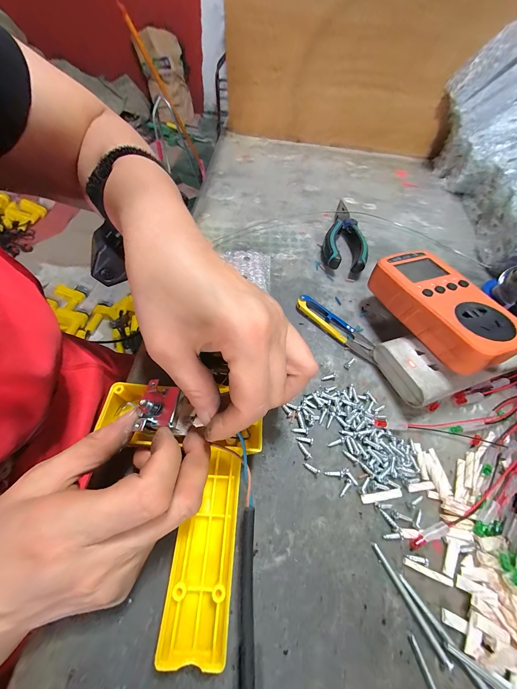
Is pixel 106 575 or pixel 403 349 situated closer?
pixel 106 575

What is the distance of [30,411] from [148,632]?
0.163 metres

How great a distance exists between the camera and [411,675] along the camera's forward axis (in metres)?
0.137

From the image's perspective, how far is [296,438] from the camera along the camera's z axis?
19.8 cm

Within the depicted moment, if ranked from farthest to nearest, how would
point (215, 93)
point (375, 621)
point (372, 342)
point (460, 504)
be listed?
1. point (215, 93)
2. point (372, 342)
3. point (460, 504)
4. point (375, 621)

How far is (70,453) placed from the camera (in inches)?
5.54

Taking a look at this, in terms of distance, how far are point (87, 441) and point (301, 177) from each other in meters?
0.470

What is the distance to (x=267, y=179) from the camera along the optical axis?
403 mm

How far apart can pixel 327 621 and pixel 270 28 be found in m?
0.681

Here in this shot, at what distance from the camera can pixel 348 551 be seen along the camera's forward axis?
0.538 ft

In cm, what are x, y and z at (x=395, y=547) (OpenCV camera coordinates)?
(9.4, 13.9, 16.7)

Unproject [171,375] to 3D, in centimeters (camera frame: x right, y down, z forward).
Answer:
(-4.8, 1.7, 13.4)

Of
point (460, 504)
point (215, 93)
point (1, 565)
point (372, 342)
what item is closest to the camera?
point (1, 565)

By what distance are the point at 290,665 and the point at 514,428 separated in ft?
0.795

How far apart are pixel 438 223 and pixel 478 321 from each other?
0.272m

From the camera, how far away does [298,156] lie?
45.2cm

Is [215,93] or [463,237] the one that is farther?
[215,93]

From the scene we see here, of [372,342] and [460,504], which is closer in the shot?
[460,504]

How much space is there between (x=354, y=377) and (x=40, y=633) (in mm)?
267

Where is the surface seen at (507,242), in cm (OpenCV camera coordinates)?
(31.5, -12.9, 30.7)

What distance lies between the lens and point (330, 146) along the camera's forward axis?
0.503 metres

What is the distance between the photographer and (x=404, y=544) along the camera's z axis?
0.551ft

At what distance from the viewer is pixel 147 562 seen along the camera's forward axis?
0.155 meters
